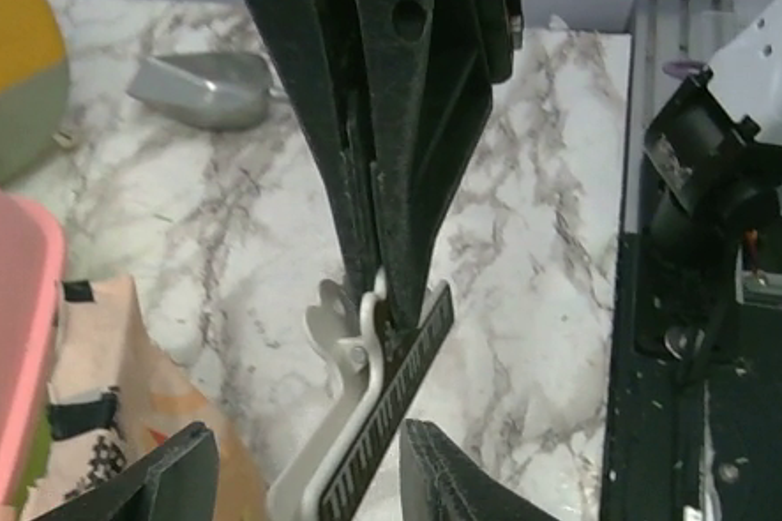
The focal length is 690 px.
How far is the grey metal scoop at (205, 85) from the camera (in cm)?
68.1
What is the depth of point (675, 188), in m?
0.45
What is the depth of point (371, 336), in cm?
19.0
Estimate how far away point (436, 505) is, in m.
0.10
